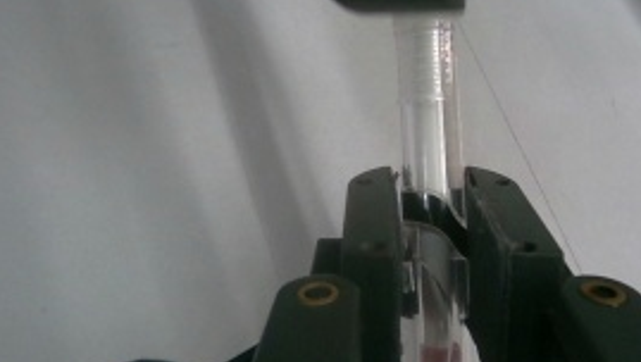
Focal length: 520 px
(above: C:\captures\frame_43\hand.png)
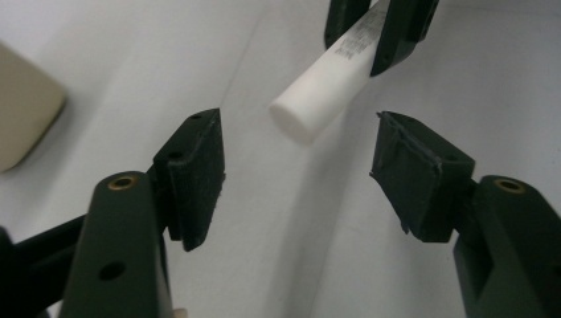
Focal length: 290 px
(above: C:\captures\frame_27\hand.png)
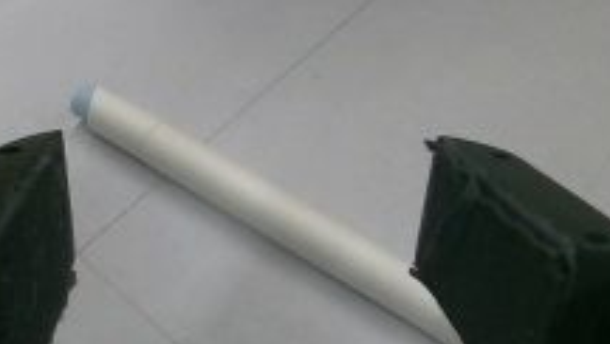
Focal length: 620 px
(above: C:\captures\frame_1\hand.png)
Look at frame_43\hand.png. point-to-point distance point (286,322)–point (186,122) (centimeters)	9
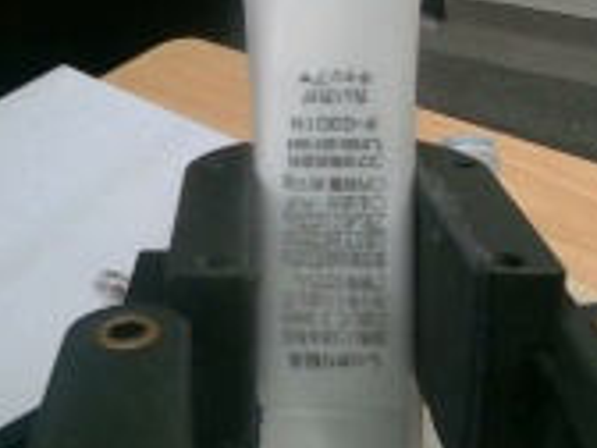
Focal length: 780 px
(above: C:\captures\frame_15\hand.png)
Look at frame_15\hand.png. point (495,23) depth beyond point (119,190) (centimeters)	136
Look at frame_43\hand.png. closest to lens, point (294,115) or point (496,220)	point (496,220)
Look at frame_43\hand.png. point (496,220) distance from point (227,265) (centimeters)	8
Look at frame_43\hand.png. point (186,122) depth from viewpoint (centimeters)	15
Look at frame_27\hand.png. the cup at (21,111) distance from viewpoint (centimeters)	19
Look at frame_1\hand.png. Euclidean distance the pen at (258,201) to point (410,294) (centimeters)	4
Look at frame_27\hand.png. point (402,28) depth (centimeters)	12
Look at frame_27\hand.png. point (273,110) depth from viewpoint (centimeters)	12
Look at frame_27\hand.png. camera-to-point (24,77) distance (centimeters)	19
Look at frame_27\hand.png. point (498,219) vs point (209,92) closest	point (498,219)
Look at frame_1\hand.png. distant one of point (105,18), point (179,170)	point (105,18)
